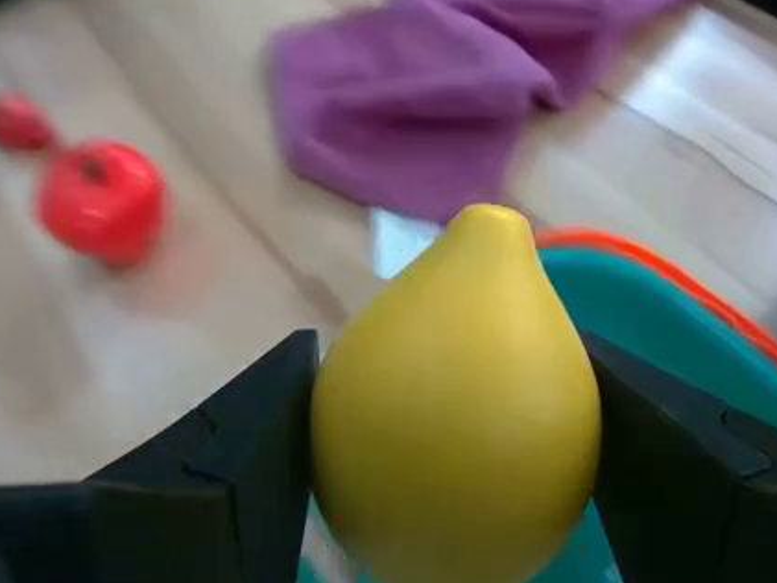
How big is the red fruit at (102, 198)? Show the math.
Actual size ~ 5.5 cm
Opposite edges: (81, 251), (125, 144)
Size in the image = sqrt((125 - 81)**2 + (251 - 144)**2) = 116 px
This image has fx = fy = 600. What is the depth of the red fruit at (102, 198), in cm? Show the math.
Depth = focal length * actual size / size in the image = 600 * 5.5 / 116 = 28.4 cm
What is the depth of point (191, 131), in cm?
36.4
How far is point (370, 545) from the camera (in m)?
0.083
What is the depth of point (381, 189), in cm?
31.9
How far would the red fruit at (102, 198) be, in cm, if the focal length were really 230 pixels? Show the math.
Depth = focal length * actual size / size in the image = 230 * 5.5 / 116 = 10.9 cm
